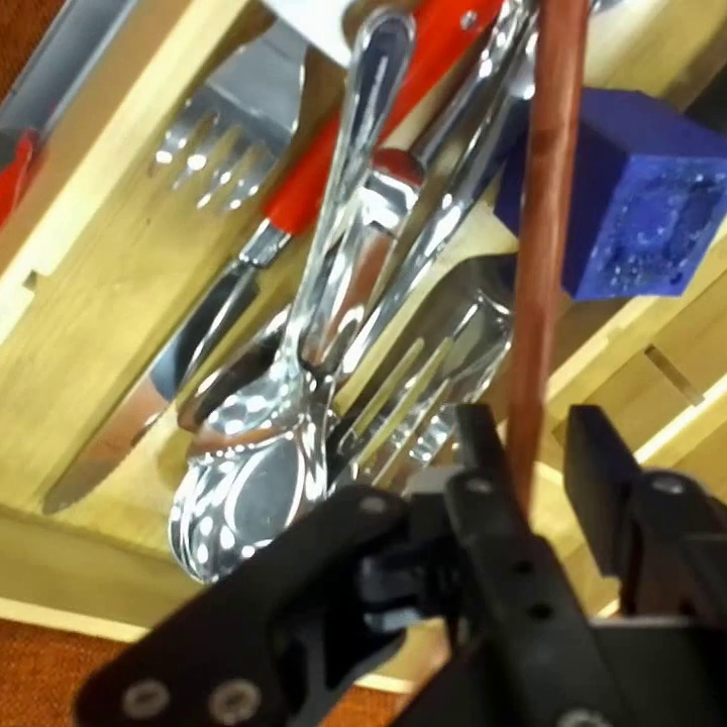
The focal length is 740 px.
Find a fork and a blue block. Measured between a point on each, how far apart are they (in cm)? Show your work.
Fork: at (244, 102), depth ≈ 17.2 cm
Blue block: at (661, 173), depth ≈ 18.3 cm
Offset in the image plane ≈ 10.1 cm
Depth offset = 18.3 - 17.2 = 1.1 cm
Distance = sqrt(offset in the image plane^2 + depth offset^2) = sqrt(10.1^2 + 1.1^2) = 10.2 cm
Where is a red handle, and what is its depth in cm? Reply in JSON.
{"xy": [446, 36], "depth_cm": 18.0}
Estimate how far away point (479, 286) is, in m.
0.227
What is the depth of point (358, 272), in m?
0.203
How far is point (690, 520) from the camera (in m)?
0.117
